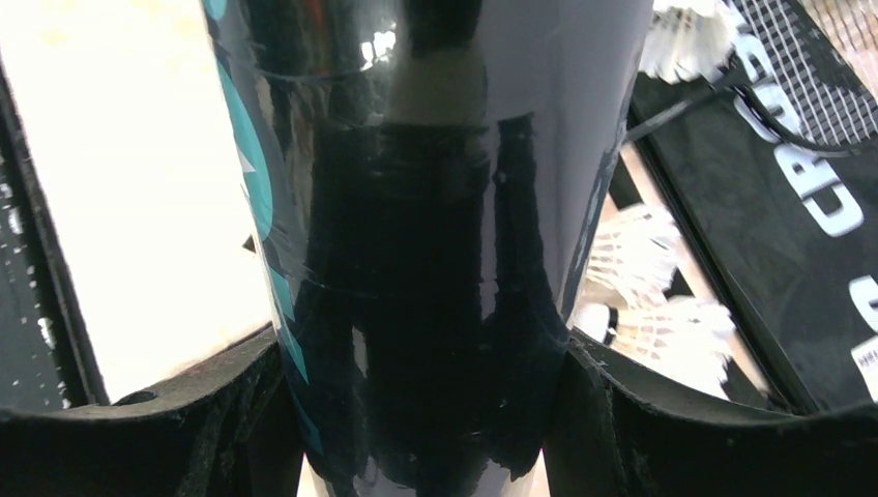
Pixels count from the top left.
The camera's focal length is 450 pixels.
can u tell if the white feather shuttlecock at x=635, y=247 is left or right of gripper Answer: right
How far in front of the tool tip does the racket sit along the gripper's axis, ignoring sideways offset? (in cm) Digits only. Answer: 25.2
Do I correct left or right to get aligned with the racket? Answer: right
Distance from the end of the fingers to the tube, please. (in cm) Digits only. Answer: 10.4
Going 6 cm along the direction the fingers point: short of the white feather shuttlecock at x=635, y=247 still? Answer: Yes.
